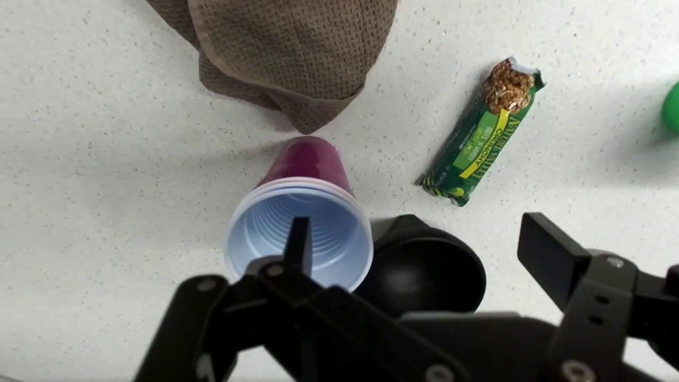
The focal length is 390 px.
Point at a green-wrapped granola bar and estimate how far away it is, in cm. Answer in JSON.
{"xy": [498, 109], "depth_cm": 31.3}
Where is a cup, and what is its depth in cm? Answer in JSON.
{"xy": [303, 189], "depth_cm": 21.4}
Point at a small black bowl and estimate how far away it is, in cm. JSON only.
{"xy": [425, 277], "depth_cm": 38.7}
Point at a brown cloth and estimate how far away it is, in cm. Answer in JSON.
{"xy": [288, 51], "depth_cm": 26.3}
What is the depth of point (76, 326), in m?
0.451
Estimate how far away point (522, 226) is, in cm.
16.0
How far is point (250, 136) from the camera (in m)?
0.347
